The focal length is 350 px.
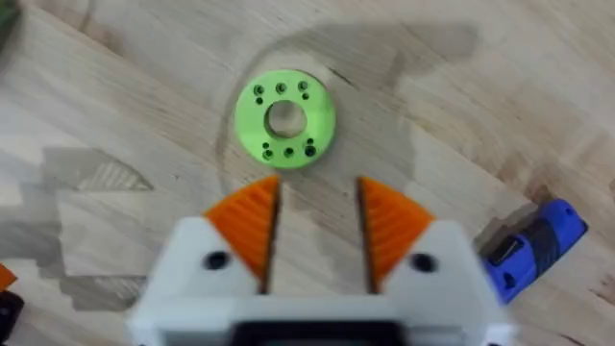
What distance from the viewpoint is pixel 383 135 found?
33.1cm

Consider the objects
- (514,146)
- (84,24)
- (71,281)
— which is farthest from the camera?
(71,281)

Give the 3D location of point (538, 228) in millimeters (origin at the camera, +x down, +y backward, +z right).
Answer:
(58, -331, 214)

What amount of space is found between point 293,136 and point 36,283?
1.048 feet

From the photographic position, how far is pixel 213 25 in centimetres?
30.4

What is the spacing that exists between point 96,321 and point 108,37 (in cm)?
30.1

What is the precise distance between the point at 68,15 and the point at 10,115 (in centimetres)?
11.1

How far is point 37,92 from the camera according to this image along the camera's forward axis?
31.8cm

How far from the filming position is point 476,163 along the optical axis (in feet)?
1.115

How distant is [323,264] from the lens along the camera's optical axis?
0.369 metres

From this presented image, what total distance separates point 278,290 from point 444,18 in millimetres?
311

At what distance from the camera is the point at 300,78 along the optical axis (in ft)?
0.974

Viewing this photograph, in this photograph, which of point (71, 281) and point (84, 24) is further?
point (71, 281)

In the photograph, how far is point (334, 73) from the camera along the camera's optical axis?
316mm

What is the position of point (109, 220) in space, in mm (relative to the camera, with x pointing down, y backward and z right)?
(54, -354, -204)

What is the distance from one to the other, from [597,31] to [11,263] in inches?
23.95

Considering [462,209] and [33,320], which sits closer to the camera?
[462,209]

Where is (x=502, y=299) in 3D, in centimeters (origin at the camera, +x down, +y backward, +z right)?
(12.6, -33.4, 18.1)

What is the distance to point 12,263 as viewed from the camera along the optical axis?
0.367m

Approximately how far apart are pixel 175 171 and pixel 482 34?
308 mm

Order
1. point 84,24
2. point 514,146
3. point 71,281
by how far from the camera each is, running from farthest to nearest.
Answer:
1. point 71,281
2. point 514,146
3. point 84,24

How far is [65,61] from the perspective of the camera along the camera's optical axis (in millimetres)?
311
